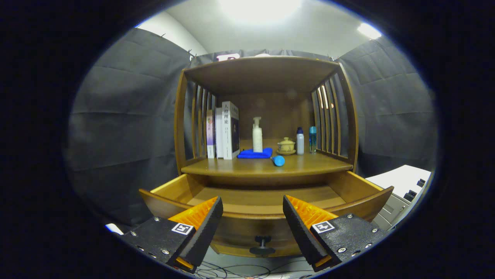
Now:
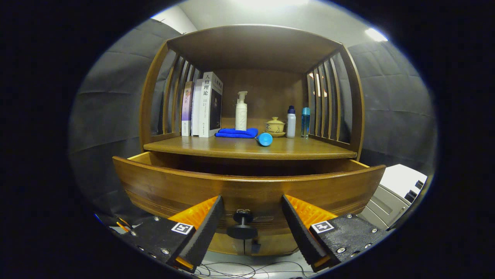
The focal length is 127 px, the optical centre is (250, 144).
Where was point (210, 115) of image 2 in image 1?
[232, 140]
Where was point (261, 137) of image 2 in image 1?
[276, 160]
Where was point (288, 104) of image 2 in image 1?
[296, 123]
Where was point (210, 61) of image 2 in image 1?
[224, 88]
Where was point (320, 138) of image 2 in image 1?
[325, 153]
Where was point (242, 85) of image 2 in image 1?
[255, 108]
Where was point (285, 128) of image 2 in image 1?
[295, 147]
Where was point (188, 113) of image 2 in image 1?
[212, 138]
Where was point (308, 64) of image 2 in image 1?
[311, 84]
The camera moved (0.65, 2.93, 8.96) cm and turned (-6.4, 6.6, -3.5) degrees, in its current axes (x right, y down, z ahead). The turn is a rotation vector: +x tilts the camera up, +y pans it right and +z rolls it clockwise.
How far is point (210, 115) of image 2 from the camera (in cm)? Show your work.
In image 1: (232, 140)
Lens distortion: too large to triangulate
Estimated depth ≈ 41.1 cm
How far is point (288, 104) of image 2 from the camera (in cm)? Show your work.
In image 1: (296, 123)
Lens distortion: too large to triangulate
Estimated depth ≈ 54.4 cm
